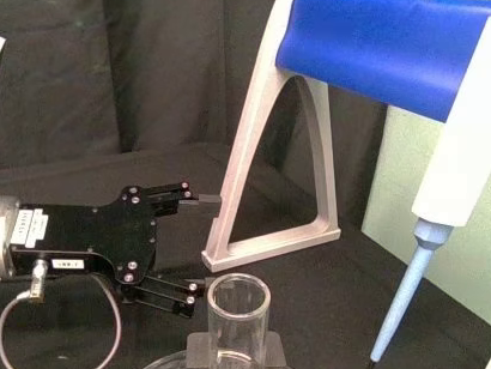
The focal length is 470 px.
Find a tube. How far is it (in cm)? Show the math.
Position in the image: (237, 297)
Opposite edges: (210, 358), (265, 358)
Apparent size = 265 − 210 = 55 px
True size ≈ 1.6 cm
Depth = focal length × true size / apparent size = 470 × 1.6 / 55 = 13.7 cm
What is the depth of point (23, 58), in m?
0.664
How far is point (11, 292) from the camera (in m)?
0.448
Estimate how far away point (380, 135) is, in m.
0.867
